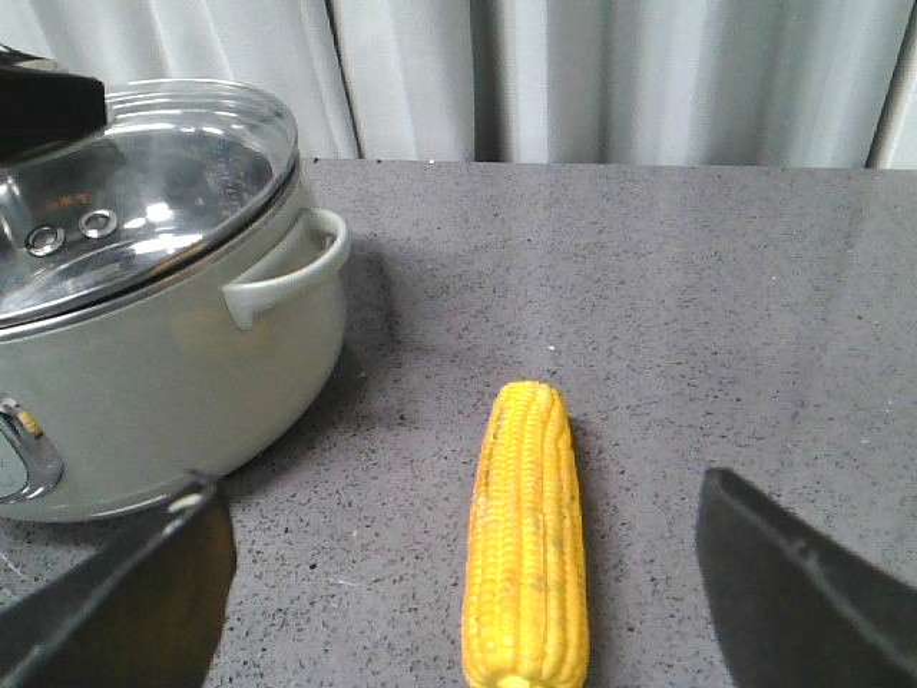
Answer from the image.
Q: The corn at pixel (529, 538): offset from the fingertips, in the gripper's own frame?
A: Right 0.028 m, down 0.109 m and forward 0.138 m
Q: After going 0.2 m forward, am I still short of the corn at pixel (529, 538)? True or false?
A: False
